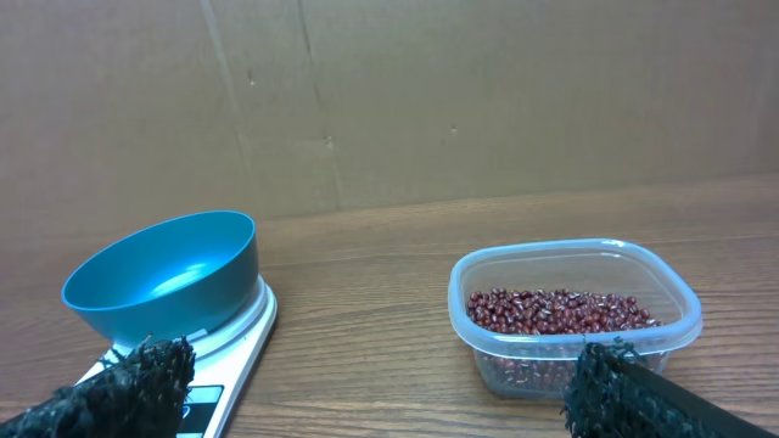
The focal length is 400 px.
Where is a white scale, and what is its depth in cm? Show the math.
Pixel: (228, 347)
Opposite edges: (191, 343), (250, 372)
Apparent span = sqrt((250 - 191)**2 + (372 - 343)**2) = 66 px
Real span ~ 5.7 cm
Depth = focal length * real span / apparent span = 400 * 5.7 / 66 = 34.5 cm
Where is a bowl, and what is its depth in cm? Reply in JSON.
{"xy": [150, 273], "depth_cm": 42.5}
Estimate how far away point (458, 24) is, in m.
0.523
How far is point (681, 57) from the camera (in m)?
0.505
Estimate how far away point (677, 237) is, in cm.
43.9
